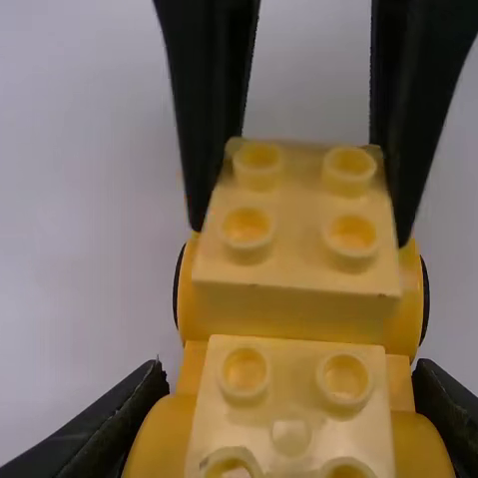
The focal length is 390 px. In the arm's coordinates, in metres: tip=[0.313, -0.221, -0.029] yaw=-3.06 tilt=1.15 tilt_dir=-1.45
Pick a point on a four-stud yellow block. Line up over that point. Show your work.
Four-stud yellow block: at (293, 408)
Spot straight below the gripper: (282, 383)
Offset right in the picture ≈ 0.004 m
Offset up in the picture ≈ -0.013 m
Picture right, in the arm's axes = (cos(yaw), sin(yaw)) = (cos(-3.06), sin(-3.06)) = (-0.997, -0.082)
Picture up, in the arm's axes = (-sin(yaw), cos(yaw)) = (0.082, -0.997)
Move = offset right × picture right + offset up × picture up = 0.004 × (-0.997, -0.082) + (-0.013) × (0.082, -0.997) = (-0.005, 0.013) m
New position = tip + move = (0.313, -0.221) + (-0.005, 0.013) = (0.308, -0.208) m
Length of the move = √((-0.005)² + 0.013²) = 0.014 m
Already lined up (within 0.02 m)? 0.014 < 0.02, so yes
